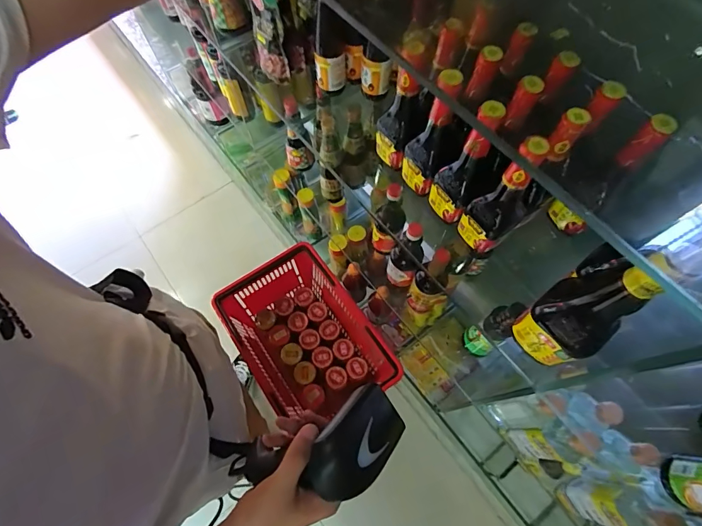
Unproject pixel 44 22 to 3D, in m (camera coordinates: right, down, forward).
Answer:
(-0.205, -0.161, 0.257)

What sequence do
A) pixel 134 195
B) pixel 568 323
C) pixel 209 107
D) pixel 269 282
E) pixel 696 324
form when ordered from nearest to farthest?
pixel 568 323 < pixel 696 324 < pixel 269 282 < pixel 209 107 < pixel 134 195

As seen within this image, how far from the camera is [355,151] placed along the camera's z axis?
2.998 ft

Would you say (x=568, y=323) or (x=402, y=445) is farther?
(x=402, y=445)

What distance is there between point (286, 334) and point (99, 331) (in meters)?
0.873

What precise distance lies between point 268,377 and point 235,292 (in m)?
0.277

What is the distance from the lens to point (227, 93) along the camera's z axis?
3.788 ft

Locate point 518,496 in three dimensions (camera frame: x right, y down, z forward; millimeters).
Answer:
(539, 751, 1235)

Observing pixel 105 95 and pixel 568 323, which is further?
pixel 105 95

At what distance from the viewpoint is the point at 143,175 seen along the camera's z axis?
2258 millimetres

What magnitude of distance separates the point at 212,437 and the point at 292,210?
0.971 metres

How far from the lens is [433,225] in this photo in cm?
78.4

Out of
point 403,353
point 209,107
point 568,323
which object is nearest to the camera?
point 568,323

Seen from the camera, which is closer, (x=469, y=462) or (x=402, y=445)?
(x=469, y=462)

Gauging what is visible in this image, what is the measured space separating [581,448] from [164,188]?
7.739 feet

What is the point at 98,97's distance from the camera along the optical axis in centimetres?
202.7

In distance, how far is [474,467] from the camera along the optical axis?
4.255 ft

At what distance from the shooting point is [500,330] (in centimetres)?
70.7

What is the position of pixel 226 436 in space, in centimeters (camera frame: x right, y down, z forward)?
(-17.6, 24.6, 54.4)

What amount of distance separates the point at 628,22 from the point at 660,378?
59.5 cm

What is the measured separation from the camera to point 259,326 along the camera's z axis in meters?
1.254

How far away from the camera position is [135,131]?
7.013ft

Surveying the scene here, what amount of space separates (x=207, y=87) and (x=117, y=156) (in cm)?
108.5
